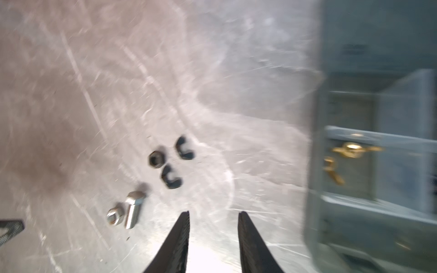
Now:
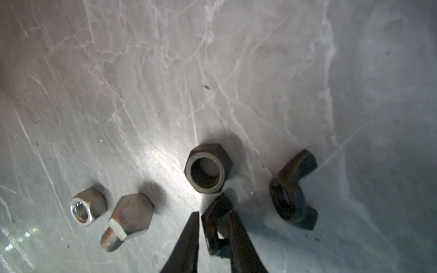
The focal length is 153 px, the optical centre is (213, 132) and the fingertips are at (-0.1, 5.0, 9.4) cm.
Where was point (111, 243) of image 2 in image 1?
[131, 214]
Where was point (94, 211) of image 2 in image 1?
[119, 213]
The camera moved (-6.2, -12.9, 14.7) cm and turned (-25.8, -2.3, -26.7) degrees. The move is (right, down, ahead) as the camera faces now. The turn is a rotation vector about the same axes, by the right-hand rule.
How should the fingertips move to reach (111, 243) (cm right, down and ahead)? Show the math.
Same point in image 1: (131, 214)
Lens distortion: small
Without the rotation = (131, 214) rotated by (25.8, 2.3, 26.7) degrees = (134, 101)
Shift in y = 101 - 243 = -142 px
Pixels from centre = 101 - 132 = -31 px
Depth = (focal length * move down - pixels from centre * move ahead) / shift = (153 * (-12.9) - (-31) * 14.7) / (-142) = (-1973.7 - (-455.7)) / (-142) = -1518 / (-142) = 10.7 cm
Right of the camera: about -7.2 cm
Down from the camera: about 7.3 cm
Offset = (right, down, depth) - fingertips = (-7.2, 7.3, 10.7) - (-0.1, 5.0, 9.4) = (-7.1, 2.3, 1.3) cm
Between the fingers? no
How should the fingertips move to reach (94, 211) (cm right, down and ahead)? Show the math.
Same point in image 1: (119, 213)
Lens distortion: small
Without the rotation = (119, 213) rotated by (25.8, 2.3, 26.7) degrees = (124, 95)
Shift in y = 95 - 211 = -116 px
Pixels from centre = 95 - 132 = -37 px
Depth = (focal length * move down - pixels from centre * move ahead) / shift = (153 * (-12.9) - (-37) * 14.7) / (-116) = (-1973.7 - (-543.9)) / (-116) = -1429.8 / (-116) = 12.3 cm
Right of the camera: about -9.6 cm
Down from the camera: about 5.9 cm
Offset = (right, down, depth) - fingertips = (-9.6, 5.9, 12.3) - (-0.1, 5.0, 9.4) = (-9.5, 0.9, 2.9) cm
Between the fingers? no
